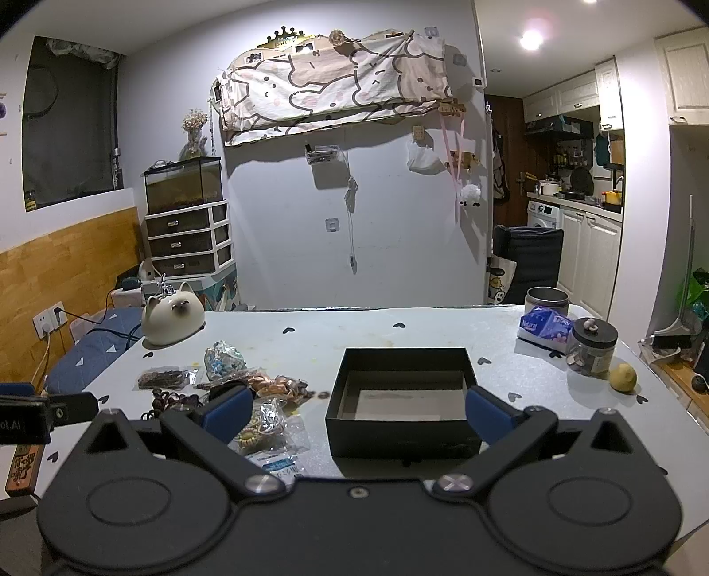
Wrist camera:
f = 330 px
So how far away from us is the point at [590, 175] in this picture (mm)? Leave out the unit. 2346
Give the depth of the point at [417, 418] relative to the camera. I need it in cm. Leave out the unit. 46.5
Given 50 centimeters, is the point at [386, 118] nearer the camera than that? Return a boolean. False
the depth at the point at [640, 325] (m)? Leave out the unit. 1.405
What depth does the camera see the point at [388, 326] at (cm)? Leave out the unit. 75.1
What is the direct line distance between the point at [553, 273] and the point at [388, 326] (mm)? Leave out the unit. 1130
